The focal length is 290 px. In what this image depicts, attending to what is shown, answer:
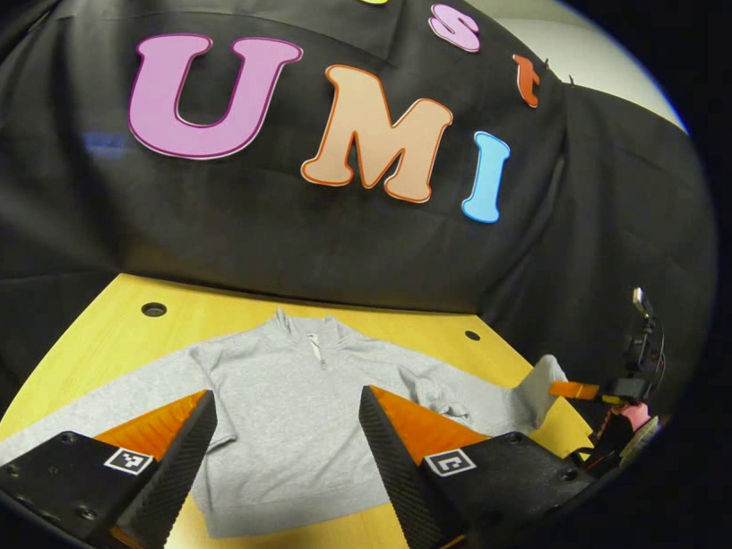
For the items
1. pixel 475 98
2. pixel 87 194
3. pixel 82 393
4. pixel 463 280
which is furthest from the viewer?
pixel 463 280

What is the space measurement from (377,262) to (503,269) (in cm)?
47.8

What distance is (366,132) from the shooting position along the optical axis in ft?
1.711

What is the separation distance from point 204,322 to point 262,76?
54.7 centimetres

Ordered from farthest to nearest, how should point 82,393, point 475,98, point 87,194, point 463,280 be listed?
point 463,280 > point 475,98 > point 87,194 > point 82,393

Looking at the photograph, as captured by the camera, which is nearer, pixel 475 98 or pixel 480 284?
pixel 475 98

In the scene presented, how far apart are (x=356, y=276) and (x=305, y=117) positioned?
0.420 metres

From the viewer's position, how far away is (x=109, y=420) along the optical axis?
20.2 cm

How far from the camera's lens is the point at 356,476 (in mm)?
283

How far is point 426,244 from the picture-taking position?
72.7 centimetres

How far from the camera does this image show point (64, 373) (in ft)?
0.691

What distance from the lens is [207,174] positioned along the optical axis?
448 millimetres

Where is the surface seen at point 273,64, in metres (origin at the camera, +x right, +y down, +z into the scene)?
(-0.133, -0.437, 0.368)

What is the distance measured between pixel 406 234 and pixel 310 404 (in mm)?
481

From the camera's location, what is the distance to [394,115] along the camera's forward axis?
0.524 meters

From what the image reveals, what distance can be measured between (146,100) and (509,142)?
89.1 cm

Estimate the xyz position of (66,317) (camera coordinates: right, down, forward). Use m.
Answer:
(-0.669, 0.124, 0.379)

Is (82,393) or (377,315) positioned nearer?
(82,393)

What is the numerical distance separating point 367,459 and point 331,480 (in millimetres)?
63

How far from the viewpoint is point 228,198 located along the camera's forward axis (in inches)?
19.32

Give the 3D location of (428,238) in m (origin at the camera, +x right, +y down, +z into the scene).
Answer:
(0.164, -0.102, 0.722)

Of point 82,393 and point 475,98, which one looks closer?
point 82,393

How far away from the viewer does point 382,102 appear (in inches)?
19.49
